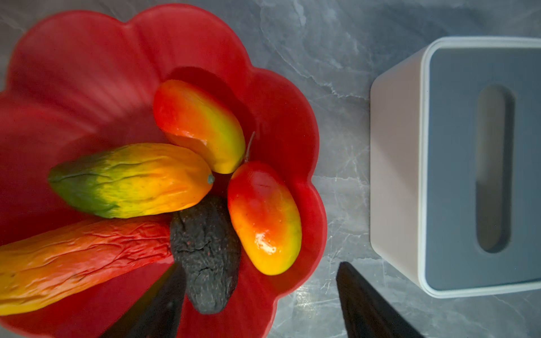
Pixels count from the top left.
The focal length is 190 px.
Q1. Distance check: which is farther from the gripper's fingertips, the dark avocado or the white-grey tissue box near <468, 163>?
A. the dark avocado
B. the white-grey tissue box
A1. B. the white-grey tissue box

Q2. Which way, right or left, must a person slide the dish near <205, 35> in this image to put it in line with the gripper?
A. right
B. left
A2. A. right

Q3. On screen, must the dish near <205, 35> move down or up to reach the white-grey tissue box near <468, 163>?
A. down
B. up
A3. A. down

Q4. Would moving the gripper ahead by 2 inches carry its fingertips past the dish near <205, 35>?
A. Yes
B. No
A4. B. No

